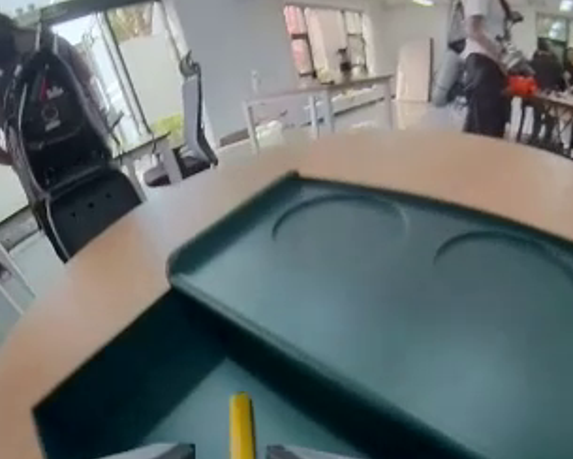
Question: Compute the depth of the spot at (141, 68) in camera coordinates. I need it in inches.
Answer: 138.2 in.

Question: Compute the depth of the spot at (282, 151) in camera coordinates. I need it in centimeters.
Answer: 58.9 cm.

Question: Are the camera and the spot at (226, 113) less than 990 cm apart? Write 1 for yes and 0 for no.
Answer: 1

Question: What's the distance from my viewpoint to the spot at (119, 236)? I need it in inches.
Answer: 15.8 in.

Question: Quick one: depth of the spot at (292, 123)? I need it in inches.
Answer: 207.3 in.

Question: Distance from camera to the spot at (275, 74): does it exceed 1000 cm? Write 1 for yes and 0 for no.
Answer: 0

